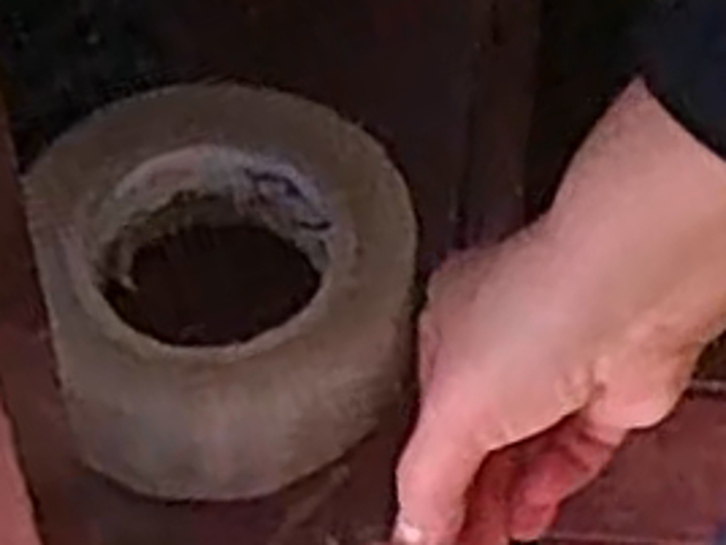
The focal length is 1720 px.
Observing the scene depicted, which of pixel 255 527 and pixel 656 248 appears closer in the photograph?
pixel 656 248

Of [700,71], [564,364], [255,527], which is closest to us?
[700,71]

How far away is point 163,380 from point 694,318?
15.2cm

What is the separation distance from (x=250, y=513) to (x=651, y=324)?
14.6 cm

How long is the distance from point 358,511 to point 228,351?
0.221ft

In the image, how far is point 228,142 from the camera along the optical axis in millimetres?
540

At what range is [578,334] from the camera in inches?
17.65

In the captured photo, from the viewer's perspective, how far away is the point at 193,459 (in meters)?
0.51

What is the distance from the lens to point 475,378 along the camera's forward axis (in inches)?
18.39

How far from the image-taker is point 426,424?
484mm

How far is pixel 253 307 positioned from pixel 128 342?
0.28 m

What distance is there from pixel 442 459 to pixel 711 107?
0.13 metres

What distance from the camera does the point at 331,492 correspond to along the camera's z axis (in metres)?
0.53

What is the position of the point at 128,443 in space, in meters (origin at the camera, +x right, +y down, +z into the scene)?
(-0.068, 0.049, 0.510)

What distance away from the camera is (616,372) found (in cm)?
45.9

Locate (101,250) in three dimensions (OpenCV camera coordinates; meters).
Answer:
(-0.082, -0.007, 0.549)

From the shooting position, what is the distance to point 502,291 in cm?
45.8

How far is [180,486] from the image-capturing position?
521 millimetres

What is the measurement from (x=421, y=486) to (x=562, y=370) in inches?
2.41

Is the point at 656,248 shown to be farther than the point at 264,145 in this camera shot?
No

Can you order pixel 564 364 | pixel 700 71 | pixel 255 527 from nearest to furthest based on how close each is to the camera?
pixel 700 71 < pixel 564 364 < pixel 255 527

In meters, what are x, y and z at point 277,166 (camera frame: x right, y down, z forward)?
(-0.027, -0.033, 0.543)

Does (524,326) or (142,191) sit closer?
(524,326)
